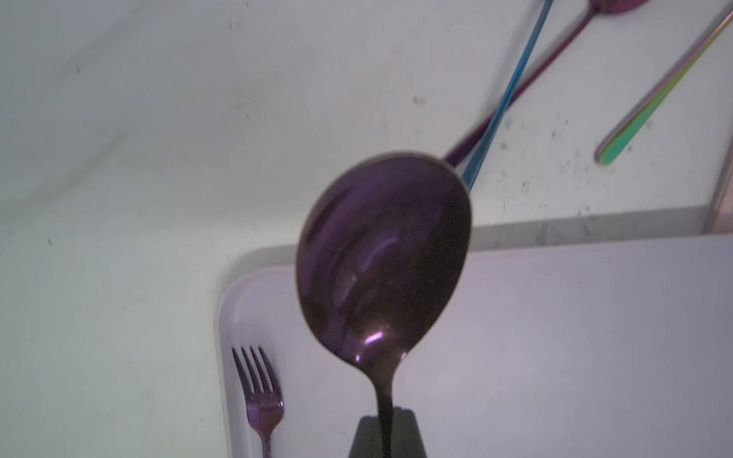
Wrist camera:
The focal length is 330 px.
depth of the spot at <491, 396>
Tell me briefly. The spot at <491, 396> sits about 21 cm away.
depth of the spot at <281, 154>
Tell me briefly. The spot at <281, 154> sits about 20 cm away.
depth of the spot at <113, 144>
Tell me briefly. The spot at <113, 144> sits about 20 cm away.
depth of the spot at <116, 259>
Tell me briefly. The spot at <116, 259> sits about 20 cm away.
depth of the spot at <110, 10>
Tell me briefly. The spot at <110, 10> sits about 20 cm away.
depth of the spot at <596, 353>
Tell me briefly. The spot at <596, 353> sits about 21 cm away.
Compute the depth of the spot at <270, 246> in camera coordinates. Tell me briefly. Its depth is about 20 cm.
